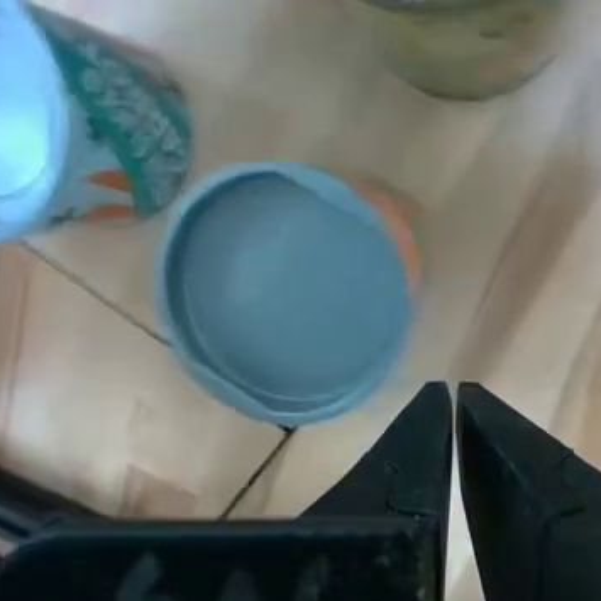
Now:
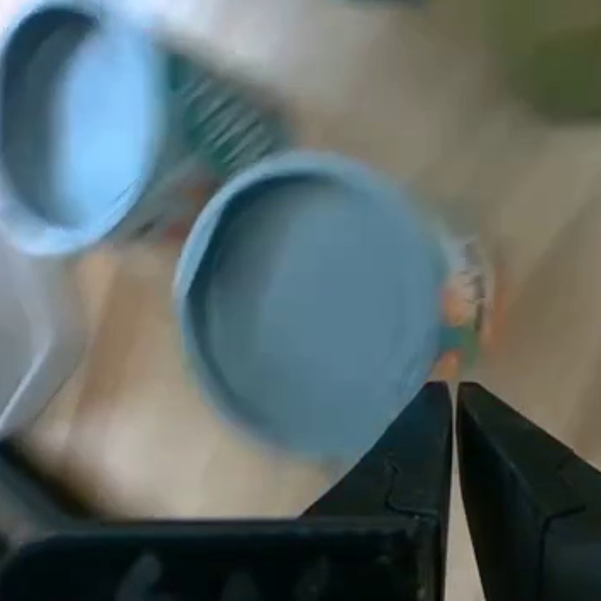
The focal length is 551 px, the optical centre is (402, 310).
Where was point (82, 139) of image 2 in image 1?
out of view
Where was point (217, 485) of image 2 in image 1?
[140, 435]
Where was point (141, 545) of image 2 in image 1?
on the gripper
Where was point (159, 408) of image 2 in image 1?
[68, 371]
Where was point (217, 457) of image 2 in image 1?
[136, 411]
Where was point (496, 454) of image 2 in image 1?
on the gripper
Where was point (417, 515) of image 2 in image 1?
on the gripper
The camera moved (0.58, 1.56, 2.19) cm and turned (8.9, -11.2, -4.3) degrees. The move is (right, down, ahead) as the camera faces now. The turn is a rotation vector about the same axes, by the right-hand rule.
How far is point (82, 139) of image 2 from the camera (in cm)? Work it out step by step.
In image 1: out of view, so can't triangulate
Depth ≈ 15.2 cm
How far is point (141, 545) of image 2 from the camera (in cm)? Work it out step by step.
In image 1: it moves with the camera, so can't triangulate
Depth ≈ 3.5 cm
